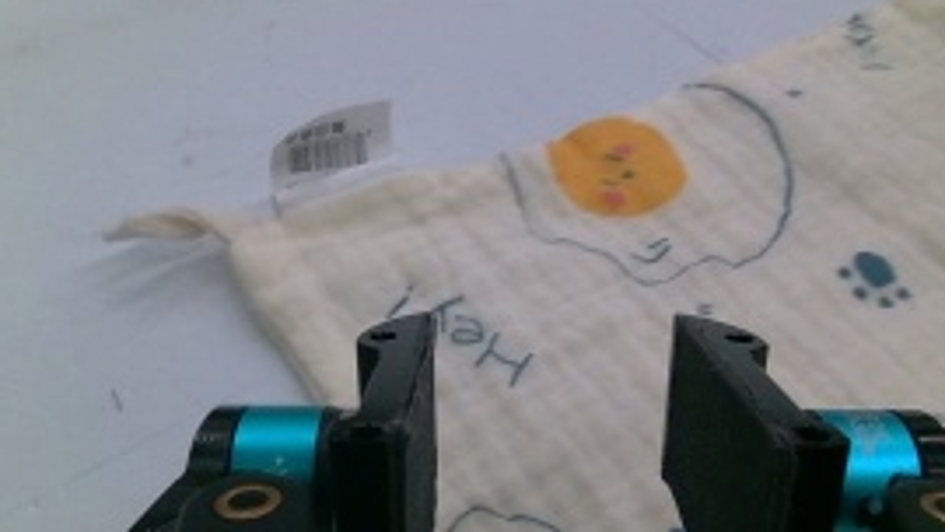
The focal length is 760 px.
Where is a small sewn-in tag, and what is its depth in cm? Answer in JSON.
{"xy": [337, 141], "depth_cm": 19.8}
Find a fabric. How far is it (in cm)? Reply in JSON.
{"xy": [915, 194], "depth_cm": 19.8}
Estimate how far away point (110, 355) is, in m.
0.158
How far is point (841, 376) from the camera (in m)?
0.163
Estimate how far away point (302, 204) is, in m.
0.186
